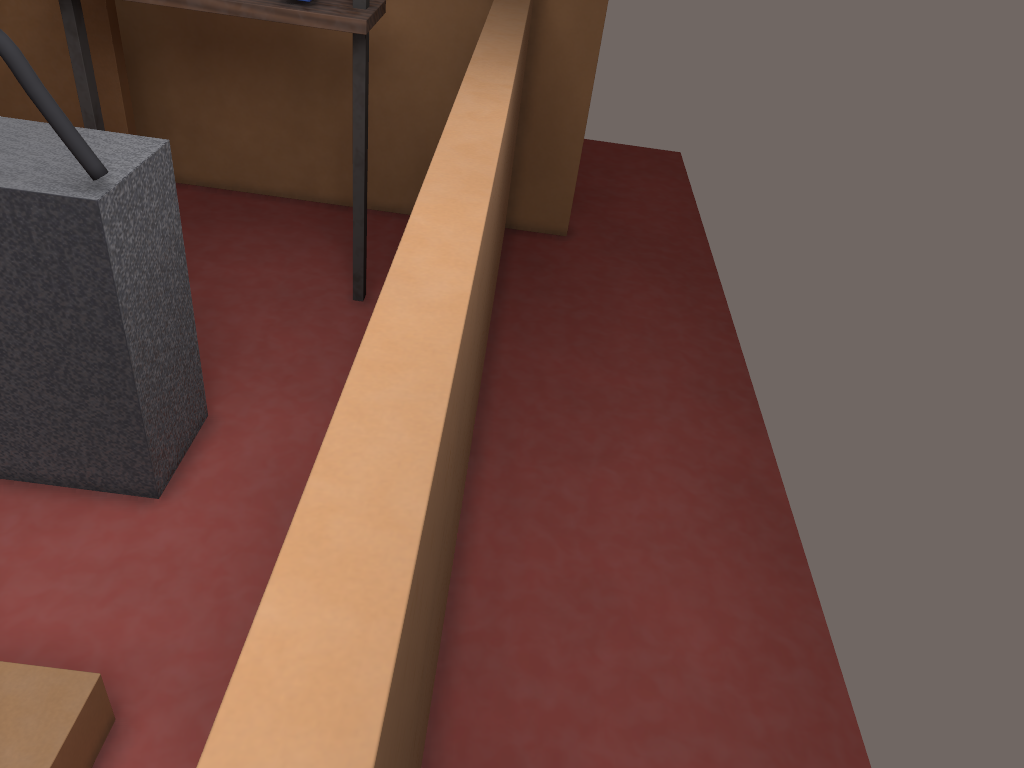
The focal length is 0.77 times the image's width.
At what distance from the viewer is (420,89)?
2.406 m

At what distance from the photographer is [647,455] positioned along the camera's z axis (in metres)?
1.811

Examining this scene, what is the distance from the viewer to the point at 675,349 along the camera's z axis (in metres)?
2.184

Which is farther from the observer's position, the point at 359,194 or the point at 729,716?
the point at 359,194

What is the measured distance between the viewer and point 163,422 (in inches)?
59.19

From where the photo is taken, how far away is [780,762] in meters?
1.252

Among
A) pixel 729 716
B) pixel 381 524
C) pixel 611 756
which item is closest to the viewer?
pixel 381 524

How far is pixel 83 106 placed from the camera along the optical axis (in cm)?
190.8

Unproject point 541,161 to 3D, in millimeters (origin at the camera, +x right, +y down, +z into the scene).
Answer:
(94, -707, 2517)

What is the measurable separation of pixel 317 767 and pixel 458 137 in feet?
2.758

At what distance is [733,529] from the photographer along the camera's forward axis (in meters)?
1.654

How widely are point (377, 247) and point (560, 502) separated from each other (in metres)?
1.158

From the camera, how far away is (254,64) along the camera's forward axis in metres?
2.392

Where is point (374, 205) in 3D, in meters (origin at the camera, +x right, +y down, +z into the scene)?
(-0.459, -0.595, 2.641)

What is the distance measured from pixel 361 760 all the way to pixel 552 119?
2.298 metres

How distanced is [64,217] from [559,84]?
158.0 cm

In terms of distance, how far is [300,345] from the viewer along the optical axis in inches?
78.32

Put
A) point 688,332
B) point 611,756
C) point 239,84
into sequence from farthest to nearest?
point 239,84
point 688,332
point 611,756

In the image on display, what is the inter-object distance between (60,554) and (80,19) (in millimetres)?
1222

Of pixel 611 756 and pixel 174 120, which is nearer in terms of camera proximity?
pixel 611 756

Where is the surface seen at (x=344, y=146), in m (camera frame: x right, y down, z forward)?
(-0.534, -0.758, 2.527)

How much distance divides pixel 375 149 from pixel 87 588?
1.632 m
